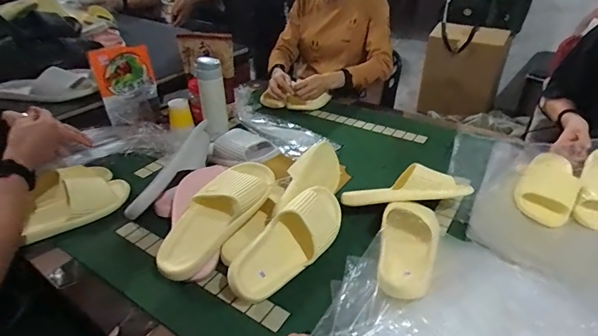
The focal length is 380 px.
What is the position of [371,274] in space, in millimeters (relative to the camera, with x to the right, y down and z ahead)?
(123, 180, 640)

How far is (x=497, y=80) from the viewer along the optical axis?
2275mm

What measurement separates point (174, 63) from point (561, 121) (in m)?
1.066

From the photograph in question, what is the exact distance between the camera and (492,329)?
518mm

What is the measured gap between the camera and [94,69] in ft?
3.169

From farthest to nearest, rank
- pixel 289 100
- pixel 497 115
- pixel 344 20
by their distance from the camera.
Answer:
pixel 497 115 > pixel 344 20 > pixel 289 100

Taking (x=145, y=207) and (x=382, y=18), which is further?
(x=382, y=18)

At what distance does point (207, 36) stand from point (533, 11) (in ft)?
6.260

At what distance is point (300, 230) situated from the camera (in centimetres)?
63.7

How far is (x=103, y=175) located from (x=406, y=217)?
659 mm

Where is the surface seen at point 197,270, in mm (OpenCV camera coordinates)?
(-164, 165, 614)

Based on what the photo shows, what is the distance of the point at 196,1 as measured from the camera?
171.3 cm

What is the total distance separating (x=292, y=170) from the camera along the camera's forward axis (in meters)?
0.775

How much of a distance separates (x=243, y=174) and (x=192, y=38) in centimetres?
53.8

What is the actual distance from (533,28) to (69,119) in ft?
7.533

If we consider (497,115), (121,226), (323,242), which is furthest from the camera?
(497,115)

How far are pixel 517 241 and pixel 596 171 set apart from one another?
0.294 m

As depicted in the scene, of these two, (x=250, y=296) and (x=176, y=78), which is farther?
(x=176, y=78)

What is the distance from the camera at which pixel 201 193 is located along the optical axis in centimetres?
68.5

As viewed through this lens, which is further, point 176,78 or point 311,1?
point 311,1

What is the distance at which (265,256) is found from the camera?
621 mm

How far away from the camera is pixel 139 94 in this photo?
40.24 inches

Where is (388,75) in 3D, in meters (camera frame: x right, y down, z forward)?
(0.296, -0.309, 1.263)
